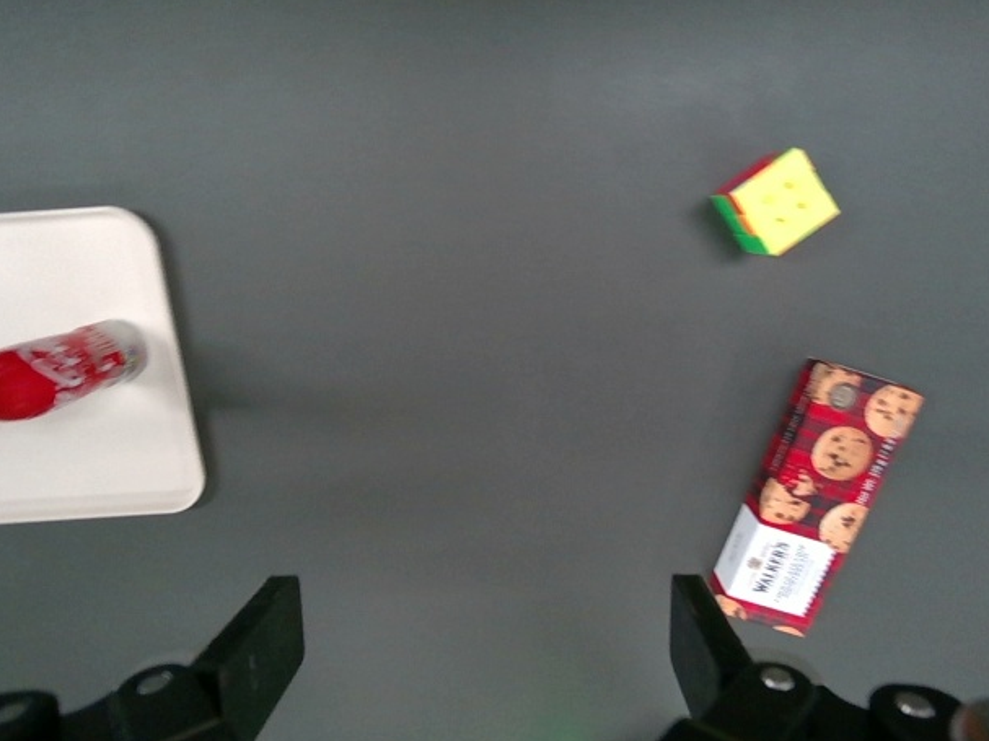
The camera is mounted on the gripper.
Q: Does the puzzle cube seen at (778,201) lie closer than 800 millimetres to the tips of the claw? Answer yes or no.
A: Yes.
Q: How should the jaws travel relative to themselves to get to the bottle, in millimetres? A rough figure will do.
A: 318 millimetres to the left, 16 millimetres up, 274 millimetres forward.
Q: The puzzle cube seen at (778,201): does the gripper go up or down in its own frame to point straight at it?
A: Up.
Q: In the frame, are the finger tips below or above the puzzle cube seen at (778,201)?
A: Below.
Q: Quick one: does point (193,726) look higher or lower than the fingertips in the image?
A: Lower.
